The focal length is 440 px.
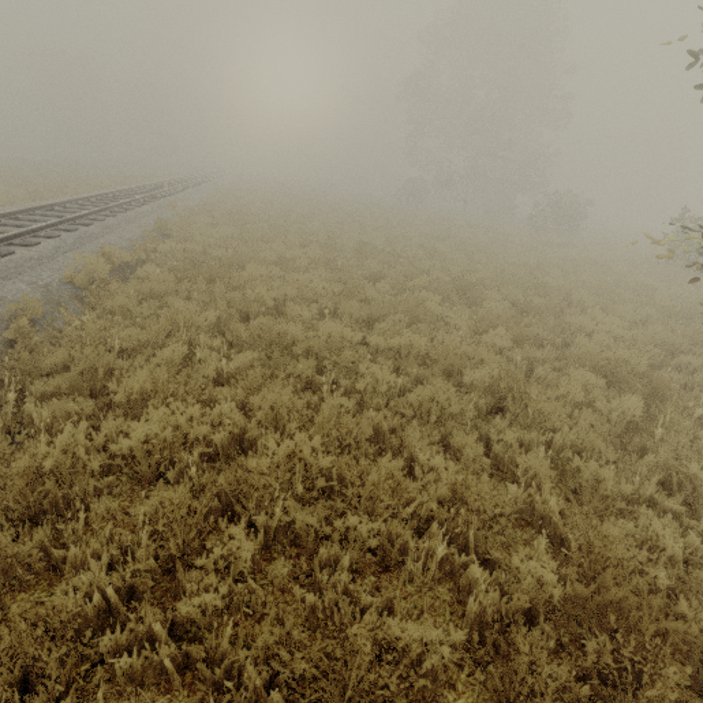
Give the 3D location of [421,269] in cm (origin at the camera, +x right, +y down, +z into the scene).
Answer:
(224, -266, 1396)

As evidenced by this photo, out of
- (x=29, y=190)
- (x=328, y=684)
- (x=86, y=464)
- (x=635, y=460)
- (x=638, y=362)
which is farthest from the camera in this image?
(x=29, y=190)

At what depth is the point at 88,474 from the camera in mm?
3938

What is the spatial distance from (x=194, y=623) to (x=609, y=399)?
6422 mm

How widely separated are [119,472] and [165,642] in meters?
2.03

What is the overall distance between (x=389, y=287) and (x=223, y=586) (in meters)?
8.98

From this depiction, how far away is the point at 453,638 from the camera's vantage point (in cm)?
283

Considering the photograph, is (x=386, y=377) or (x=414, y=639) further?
(x=386, y=377)

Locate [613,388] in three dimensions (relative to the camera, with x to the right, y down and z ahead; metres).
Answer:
(4.31, 0.59, 7.23)

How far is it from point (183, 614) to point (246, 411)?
281cm

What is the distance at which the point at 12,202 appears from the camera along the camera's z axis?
16.9m

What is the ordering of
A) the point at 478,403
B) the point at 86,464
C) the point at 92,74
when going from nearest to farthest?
1. the point at 86,464
2. the point at 478,403
3. the point at 92,74

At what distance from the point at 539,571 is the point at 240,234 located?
14.5m

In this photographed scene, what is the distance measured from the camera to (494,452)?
17.3 feet

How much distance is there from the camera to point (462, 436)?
497 centimetres

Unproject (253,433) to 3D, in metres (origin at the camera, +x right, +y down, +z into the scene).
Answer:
(-1.04, 0.86, 4.68)

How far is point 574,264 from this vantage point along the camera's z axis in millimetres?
18350

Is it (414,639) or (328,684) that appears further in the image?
(414,639)

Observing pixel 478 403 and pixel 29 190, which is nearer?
pixel 478 403

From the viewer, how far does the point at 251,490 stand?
3535mm

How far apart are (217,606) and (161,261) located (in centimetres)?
990
